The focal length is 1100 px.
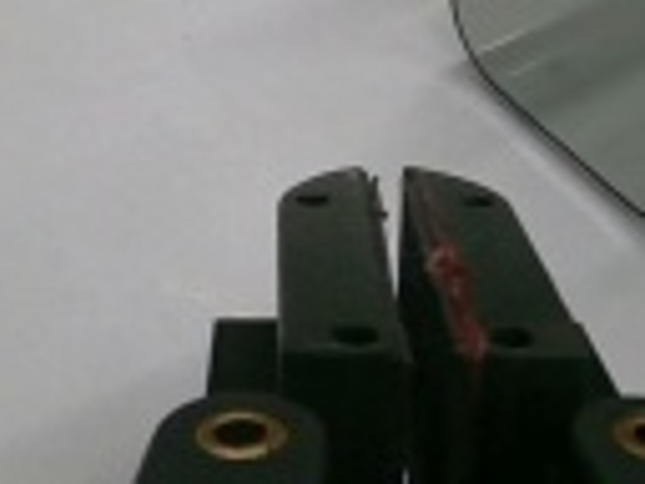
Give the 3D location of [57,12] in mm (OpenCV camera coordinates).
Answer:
(-46, -40, 188)

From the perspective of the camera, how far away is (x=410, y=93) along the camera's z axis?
180 millimetres

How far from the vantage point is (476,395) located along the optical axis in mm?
77

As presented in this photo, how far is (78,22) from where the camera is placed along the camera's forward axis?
0.612 ft

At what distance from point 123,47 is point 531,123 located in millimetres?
69

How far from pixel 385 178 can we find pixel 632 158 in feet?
0.120

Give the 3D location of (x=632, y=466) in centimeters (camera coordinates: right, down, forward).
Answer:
(1.9, 1.4, 6.9)

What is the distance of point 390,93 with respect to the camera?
179mm

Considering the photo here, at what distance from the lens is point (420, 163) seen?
0.170 metres

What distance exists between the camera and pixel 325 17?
0.191 m

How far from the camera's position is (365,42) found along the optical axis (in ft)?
0.613

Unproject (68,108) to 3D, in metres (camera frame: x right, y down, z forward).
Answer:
(-0.041, -0.022, 0.174)

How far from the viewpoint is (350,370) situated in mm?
77

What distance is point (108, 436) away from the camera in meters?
0.139

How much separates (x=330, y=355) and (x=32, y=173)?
3.98 inches

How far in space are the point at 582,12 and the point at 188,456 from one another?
11.4cm

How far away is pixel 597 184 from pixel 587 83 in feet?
0.051
